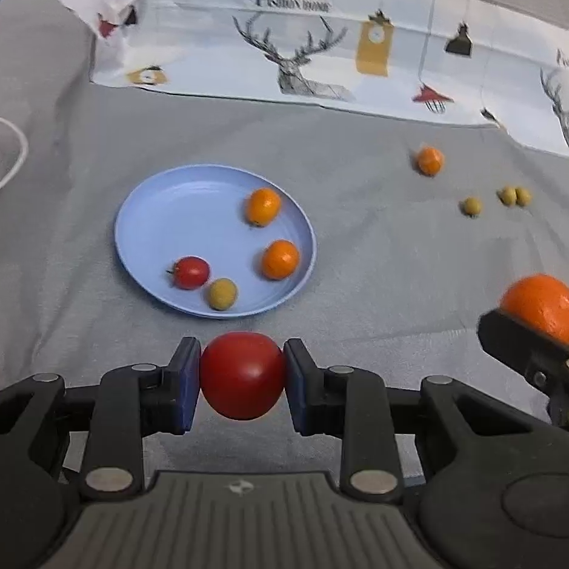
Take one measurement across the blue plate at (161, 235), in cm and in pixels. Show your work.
True size ≈ 19.9 cm
Opposite edges: (115, 218), (314, 266)
Size in pixels = √((314 - 115)² + (266 - 218)²) = 205 px
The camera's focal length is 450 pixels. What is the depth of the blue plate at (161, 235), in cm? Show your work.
Depth = focal length · true size / size in pixels = 450 · 19.9 / 205 = 43.7 cm
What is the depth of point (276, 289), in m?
0.42
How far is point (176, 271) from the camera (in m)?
0.40
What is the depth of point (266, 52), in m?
0.73
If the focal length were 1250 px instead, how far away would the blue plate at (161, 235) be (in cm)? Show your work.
Depth = focal length · true size / size in pixels = 1250 · 19.9 / 205 = 121.3 cm
